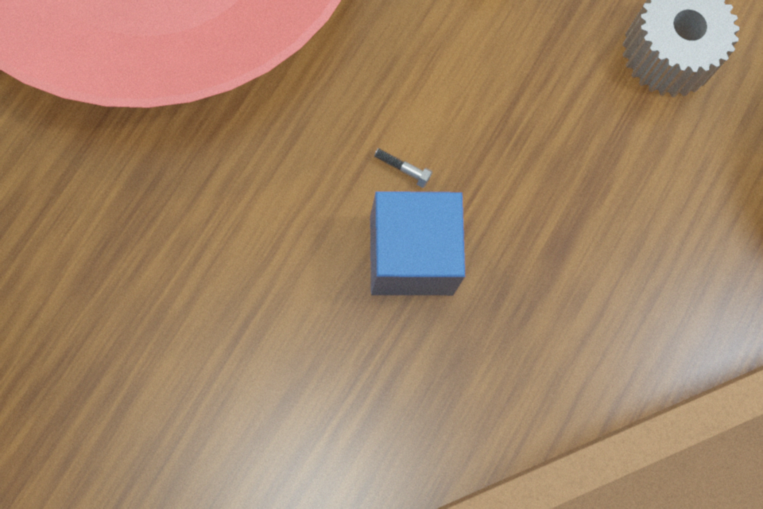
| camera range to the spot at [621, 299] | 38.8 centimeters |
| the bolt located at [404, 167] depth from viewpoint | 38.9 centimeters |
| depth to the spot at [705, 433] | 30.2 centimeters |
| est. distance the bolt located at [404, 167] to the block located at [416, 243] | 4.1 centimeters |
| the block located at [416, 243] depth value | 35.8 centimeters |
